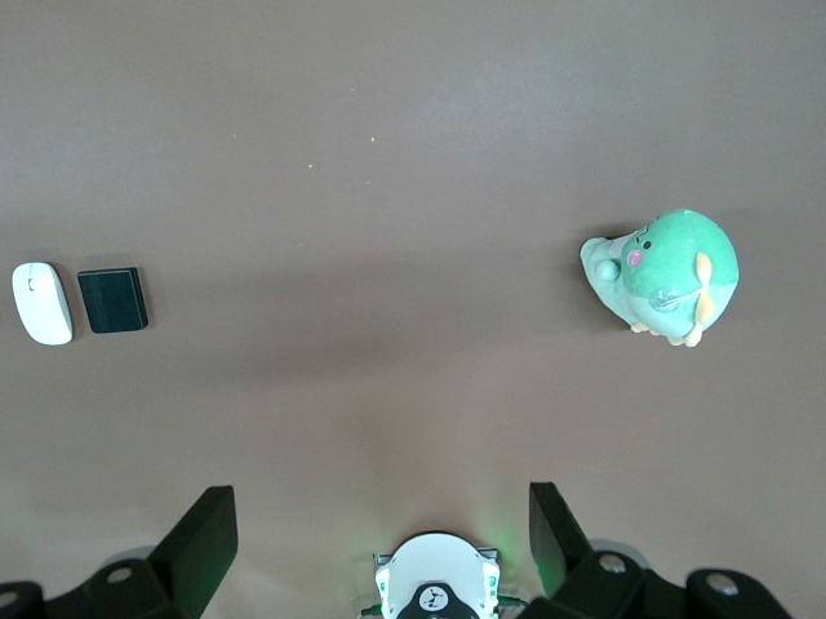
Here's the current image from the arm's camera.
How much is the width of the mouse? (in millimetres) Roughly is fine.
65 millimetres
Range to the mouse? (in millimetres) Roughly is fine.
646 millimetres
What does the mouse measure lengthwise? (in millimetres) Roughly is fine.
113 millimetres
